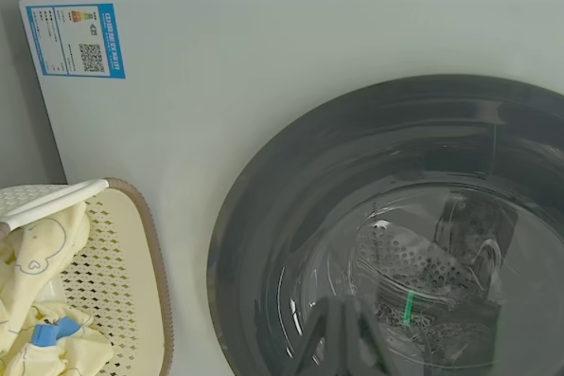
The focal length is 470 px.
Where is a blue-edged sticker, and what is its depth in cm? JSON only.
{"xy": [77, 39], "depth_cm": 44.3}
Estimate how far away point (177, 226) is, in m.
0.517
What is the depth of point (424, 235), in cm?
49.0
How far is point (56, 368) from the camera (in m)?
0.477
